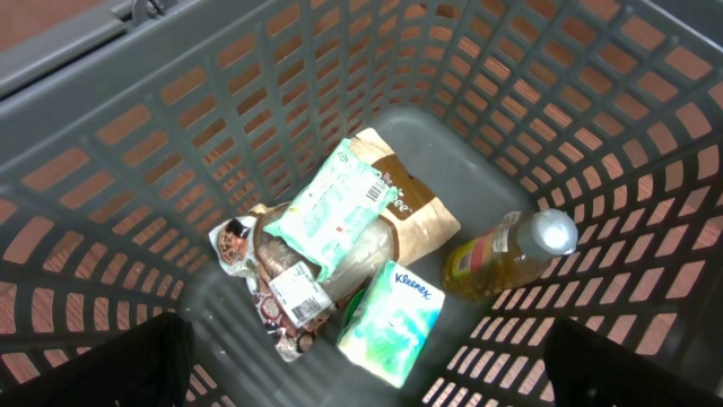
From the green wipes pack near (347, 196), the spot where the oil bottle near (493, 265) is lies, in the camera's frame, 11.5 centimetres right, 5.4 centimetres down and 7.1 centimetres back.
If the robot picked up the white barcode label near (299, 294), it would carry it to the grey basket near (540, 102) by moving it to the right in the frame.
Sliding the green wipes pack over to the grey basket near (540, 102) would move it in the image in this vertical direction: up.
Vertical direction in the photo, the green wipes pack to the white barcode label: down.
